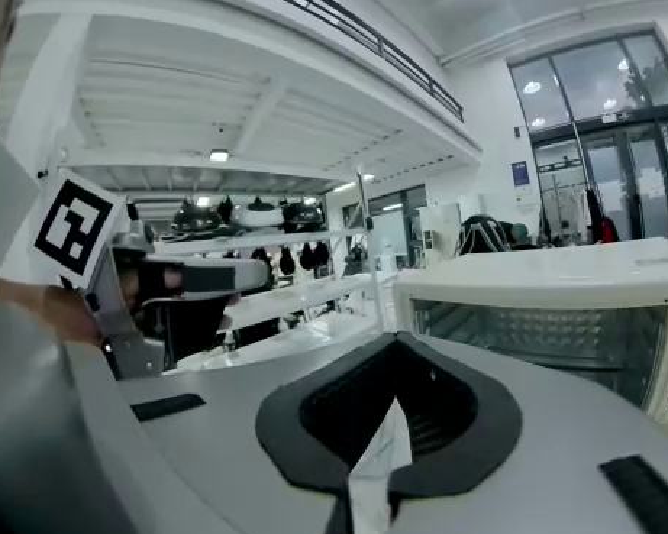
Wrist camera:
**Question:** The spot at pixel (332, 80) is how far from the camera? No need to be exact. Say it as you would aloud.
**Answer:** one hundred thirty-eight centimetres

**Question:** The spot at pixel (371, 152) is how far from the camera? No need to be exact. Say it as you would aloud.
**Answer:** three hundred thirty-seven centimetres

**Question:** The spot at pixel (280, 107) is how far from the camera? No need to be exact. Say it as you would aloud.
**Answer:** two hundred seven centimetres

